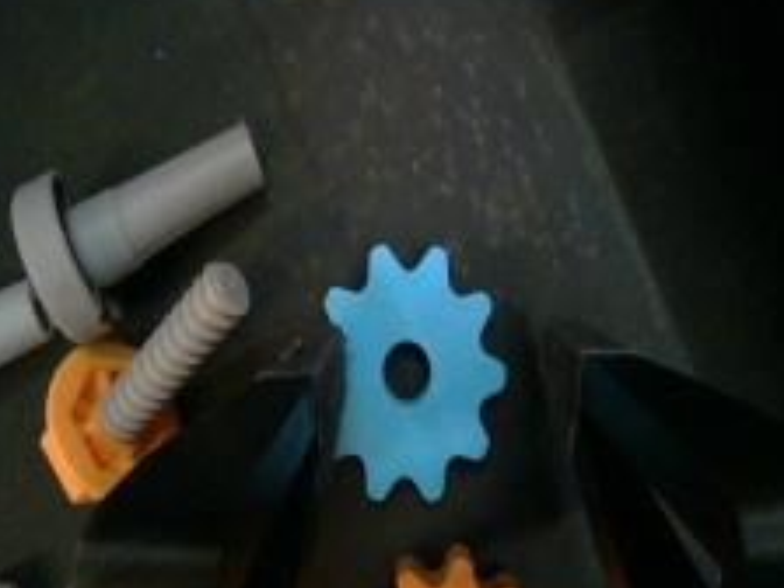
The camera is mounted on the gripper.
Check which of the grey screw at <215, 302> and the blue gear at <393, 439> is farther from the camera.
blue gear
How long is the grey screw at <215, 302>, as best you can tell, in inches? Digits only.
2
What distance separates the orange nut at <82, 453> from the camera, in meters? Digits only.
0.12
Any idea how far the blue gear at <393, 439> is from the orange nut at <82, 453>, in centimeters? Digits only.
7
